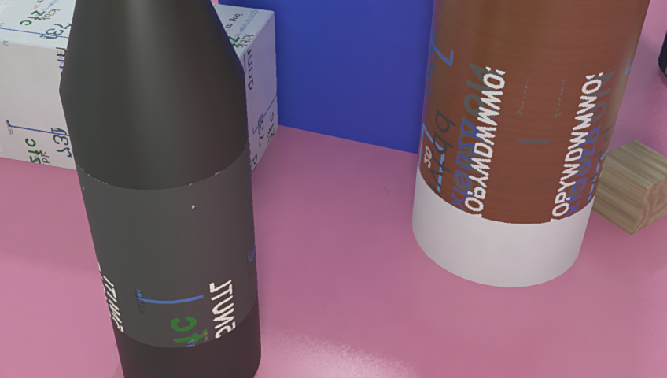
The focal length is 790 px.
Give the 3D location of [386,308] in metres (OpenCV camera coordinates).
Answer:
(0.025, 0.056, 0.368)

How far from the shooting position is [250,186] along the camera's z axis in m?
0.28

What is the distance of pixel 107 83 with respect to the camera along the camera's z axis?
23.2cm

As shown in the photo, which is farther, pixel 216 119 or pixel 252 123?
pixel 252 123

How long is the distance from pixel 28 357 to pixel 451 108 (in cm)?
21.3

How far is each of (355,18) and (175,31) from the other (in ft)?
0.69

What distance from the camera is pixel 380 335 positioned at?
0.35m

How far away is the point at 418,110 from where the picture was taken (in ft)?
1.47

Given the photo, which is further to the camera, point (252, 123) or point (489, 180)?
point (252, 123)

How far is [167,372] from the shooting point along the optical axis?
0.30 metres

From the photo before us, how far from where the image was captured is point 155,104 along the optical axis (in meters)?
0.23

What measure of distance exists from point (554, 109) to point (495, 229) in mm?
68

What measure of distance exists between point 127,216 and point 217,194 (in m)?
0.03

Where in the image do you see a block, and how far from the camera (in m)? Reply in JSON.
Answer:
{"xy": [632, 187], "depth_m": 0.399}

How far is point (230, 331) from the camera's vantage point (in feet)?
0.99

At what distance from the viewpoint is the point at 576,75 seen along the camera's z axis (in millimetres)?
310

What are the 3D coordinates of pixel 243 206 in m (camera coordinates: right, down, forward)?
(-0.032, 0.006, 0.279)

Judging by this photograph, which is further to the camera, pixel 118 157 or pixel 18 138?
pixel 18 138
